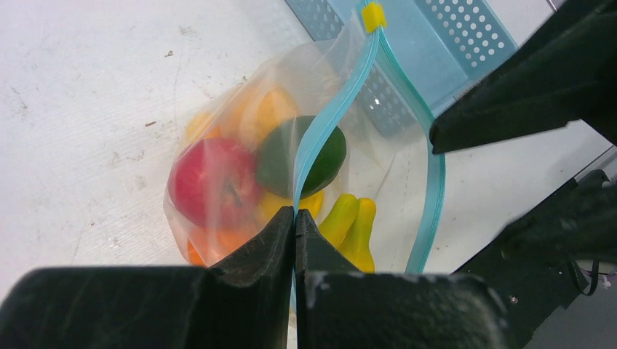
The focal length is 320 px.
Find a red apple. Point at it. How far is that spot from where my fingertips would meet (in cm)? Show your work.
Where the fingertips would meet: pixel (295, 214), depth ≈ 14.9 cm
Red apple: pixel (212, 187), depth ≈ 24.9 cm
Ahead = object depth − fingertip depth = 24.9 − 14.9 = 10.0 cm
Right of the fingertips ≈ -6.9 cm
Down from the fingertips ≈ -1.0 cm
Distance = √(ahead² + right² + down²) = √(10.0² + (-6.9)² + (-1.0)²) = 12.2 cm
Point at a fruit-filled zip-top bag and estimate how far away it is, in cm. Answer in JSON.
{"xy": [330, 160], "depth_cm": 25.5}
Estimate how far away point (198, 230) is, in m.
0.260
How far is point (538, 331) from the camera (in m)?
0.430
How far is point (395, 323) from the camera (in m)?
0.030
